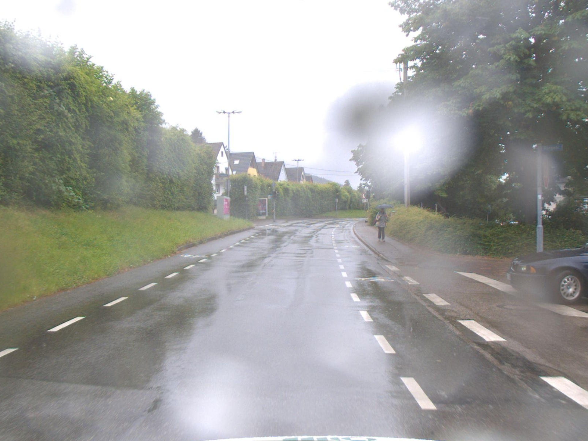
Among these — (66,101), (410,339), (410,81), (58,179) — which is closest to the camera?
(410,339)

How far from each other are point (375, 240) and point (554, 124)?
9.52 metres

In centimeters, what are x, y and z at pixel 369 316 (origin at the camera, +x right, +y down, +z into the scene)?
(114, 138, 900)

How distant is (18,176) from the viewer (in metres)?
16.4

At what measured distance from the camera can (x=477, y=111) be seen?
1719cm

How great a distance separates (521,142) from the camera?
1904 centimetres

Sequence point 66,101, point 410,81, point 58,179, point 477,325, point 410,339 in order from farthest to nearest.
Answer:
point 410,81, point 66,101, point 58,179, point 477,325, point 410,339

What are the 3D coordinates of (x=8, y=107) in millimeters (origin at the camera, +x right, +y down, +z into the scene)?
(-7316, -2763, 15242)

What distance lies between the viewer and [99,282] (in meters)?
12.8

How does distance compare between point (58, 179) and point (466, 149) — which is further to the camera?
point (466, 149)

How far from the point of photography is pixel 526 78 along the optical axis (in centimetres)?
1849

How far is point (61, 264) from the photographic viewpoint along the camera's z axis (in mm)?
12889

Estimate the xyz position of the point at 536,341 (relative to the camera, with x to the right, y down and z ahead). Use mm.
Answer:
(2951, 1408, 7214)

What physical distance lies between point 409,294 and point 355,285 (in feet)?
5.59

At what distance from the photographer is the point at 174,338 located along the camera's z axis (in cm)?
749

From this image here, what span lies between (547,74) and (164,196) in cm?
1980

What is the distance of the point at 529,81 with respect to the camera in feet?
56.3

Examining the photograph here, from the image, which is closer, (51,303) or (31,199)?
(51,303)

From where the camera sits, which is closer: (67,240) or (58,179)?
(67,240)

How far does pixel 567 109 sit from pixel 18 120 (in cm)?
1485

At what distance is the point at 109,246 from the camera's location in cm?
1664

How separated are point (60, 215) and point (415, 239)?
44.0 ft

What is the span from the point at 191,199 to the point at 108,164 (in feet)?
52.9
